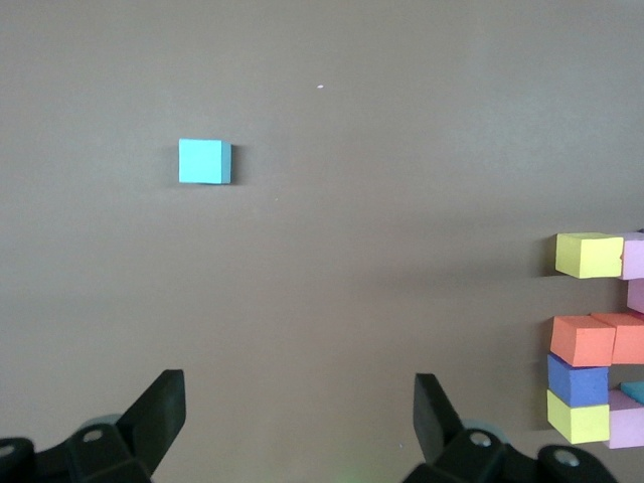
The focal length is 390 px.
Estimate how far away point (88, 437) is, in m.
0.10
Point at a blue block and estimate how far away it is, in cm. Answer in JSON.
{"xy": [580, 386], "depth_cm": 60.1}
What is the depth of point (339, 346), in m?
0.65
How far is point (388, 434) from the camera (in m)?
0.67
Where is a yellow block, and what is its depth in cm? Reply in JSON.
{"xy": [587, 256], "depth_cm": 55.8}
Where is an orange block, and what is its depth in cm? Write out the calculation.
Location: (582, 339)
Edge pixels: (583, 316), (583, 365)
Span in the image = 365 - 316 = 49 px
Real span ≈ 7.8 cm
Depth = focal length * real span / span in the image = 390 * 7.8 / 49 = 62.1 cm
